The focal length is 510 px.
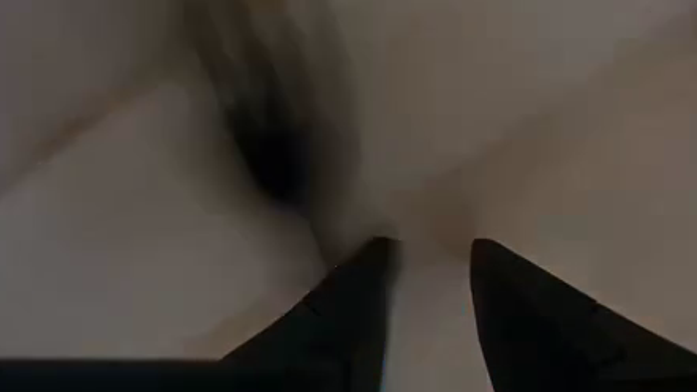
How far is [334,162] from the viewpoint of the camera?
10.0 cm

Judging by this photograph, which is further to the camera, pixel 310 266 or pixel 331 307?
pixel 310 266

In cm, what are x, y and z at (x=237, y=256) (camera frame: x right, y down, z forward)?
(-2.2, 1.2, 10.7)

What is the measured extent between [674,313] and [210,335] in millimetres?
118

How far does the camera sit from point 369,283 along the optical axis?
81 millimetres

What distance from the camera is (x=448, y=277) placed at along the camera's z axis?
116mm

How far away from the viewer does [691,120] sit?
0.345ft

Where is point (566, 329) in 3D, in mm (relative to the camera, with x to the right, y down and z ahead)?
(28, 17, 64)

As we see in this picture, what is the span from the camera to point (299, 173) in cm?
10.0

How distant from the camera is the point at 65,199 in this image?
0.098 m

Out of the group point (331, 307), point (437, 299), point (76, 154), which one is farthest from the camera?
point (437, 299)

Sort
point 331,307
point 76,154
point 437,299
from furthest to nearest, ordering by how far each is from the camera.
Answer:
point 437,299 > point 76,154 > point 331,307

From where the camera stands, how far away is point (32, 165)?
0.309 feet

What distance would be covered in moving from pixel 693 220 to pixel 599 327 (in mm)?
75

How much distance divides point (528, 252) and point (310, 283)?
5.0 cm

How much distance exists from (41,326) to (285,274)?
5.0cm

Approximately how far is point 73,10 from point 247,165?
0.123 feet

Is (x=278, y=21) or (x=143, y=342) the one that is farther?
(x=143, y=342)

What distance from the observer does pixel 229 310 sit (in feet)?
0.370

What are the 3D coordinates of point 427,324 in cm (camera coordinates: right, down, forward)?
(1.9, 3.0, 12.1)

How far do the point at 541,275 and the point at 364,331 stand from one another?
32mm

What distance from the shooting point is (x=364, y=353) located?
0.071 meters

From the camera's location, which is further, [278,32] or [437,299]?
[437,299]
